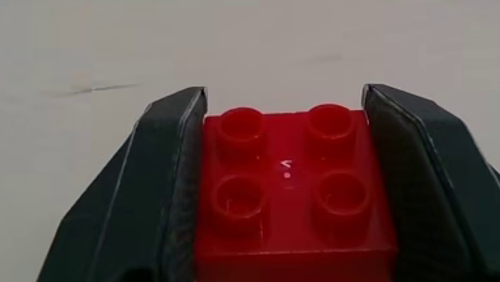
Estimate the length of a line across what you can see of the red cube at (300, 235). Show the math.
True size ~ 2.9 cm
Edges: (197, 239), (395, 233)
Size in the image = sqrt((395 - 197)**2 + (239 - 233)**2) = 198 px
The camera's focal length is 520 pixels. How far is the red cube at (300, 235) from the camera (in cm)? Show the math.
Distance = focal length * true size / size in the image = 520 * 2.9 / 198 = 7.6 cm
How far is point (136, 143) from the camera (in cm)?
7.2
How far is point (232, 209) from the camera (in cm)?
7.8
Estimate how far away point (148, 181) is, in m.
0.065
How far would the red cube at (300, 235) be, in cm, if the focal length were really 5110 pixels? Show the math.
Distance = focal length * true size / size in the image = 5110 * 2.9 / 198 = 74.8 cm
